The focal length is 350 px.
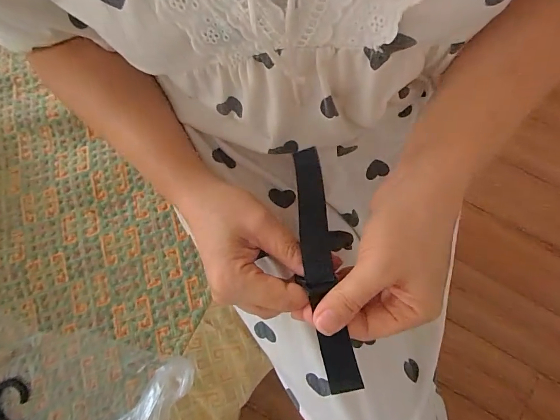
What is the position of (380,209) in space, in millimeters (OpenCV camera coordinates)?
(59, 0, 203)

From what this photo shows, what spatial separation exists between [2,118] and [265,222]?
18.05 inches

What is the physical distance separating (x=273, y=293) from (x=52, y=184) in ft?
1.244

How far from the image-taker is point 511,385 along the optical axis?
956 millimetres

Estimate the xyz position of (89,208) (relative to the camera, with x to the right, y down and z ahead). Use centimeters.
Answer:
(-24.5, -0.2, 44.8)

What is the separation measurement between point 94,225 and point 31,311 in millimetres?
124

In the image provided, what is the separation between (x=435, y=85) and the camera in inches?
9.77

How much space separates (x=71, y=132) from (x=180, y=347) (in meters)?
0.320

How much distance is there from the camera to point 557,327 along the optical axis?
0.938 metres

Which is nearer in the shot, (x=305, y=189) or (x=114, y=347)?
(x=305, y=189)

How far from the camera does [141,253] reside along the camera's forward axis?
17.10 inches

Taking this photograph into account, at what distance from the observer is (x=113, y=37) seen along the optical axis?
206 mm

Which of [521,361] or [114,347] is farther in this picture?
[521,361]

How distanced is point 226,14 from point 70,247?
37.0 cm

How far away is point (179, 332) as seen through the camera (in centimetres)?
41.5

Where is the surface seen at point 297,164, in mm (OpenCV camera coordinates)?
(13, -34, 261)

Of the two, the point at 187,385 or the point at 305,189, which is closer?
the point at 305,189

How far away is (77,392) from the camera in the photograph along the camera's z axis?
0.408m

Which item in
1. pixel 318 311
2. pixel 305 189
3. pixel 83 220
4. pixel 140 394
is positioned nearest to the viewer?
pixel 318 311

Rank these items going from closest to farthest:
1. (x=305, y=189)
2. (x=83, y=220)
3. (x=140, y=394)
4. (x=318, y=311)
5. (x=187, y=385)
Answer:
1. (x=318, y=311)
2. (x=305, y=189)
3. (x=187, y=385)
4. (x=140, y=394)
5. (x=83, y=220)

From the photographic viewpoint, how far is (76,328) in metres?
0.418

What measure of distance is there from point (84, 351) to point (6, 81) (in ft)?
1.262

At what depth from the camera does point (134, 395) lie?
1.313 ft
